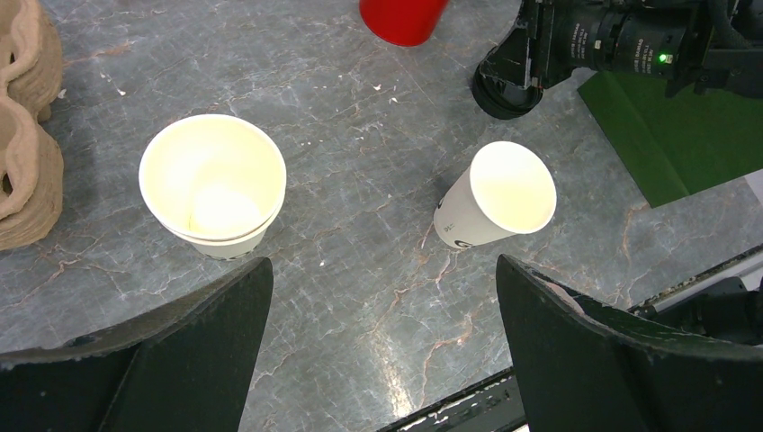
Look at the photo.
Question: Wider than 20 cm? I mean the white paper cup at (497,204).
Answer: No.

